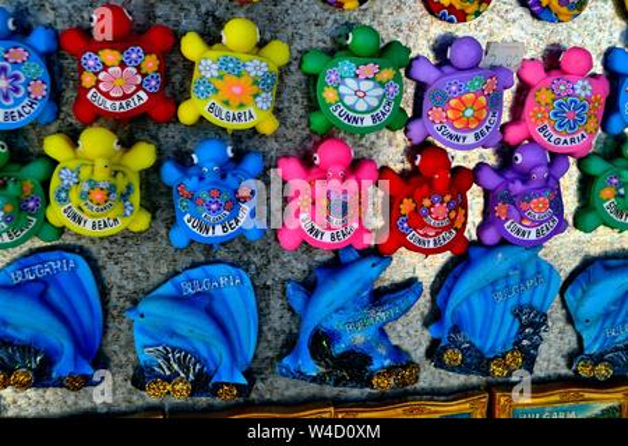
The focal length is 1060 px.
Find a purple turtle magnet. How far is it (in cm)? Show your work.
Position in the image: (459, 98)
Edge pixels: (451, 147), (471, 38)
Size in pixels = √((471 - 451)² + (147 - 38)²) = 111 px
Real size ≈ 5.4 cm
Depth = focal length · real size / size in pixels = 1060 · 5.4 / 111 = 51.6 cm
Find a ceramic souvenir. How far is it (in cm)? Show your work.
Position in the image: (350, 328)
Edge pixels: (349, 385), (350, 247)
Size in pixels = √((350 - 349)² + (385 - 247)²) = 138 px
Real size ≈ 7.2 cm
Depth = focal length · real size / size in pixels = 1060 · 7.2 / 138 = 55.3 cm
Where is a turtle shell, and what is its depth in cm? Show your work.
Position in the image: (94, 198)
Edge pixels: (50, 188), (138, 208)
Size in pixels = √((138 - 50)² + (208 - 188)²) = 90 px
Real size ≈ 4.3 cm
Depth = focal length · real size / size in pixels = 1060 · 4.3 / 90 = 50.6 cm
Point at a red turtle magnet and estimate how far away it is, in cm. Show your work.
Position in the image: (120, 68)
Edge pixels: (94, 11), (157, 121)
Size in pixels = √((157 - 94)² + (121 - 11)²) = 127 px
Real size ≈ 5.9 cm
Depth = focal length · real size / size in pixels = 1060 · 5.9 / 127 = 49.2 cm
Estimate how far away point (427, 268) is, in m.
0.568
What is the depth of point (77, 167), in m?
0.498
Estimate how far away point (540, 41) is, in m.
0.537
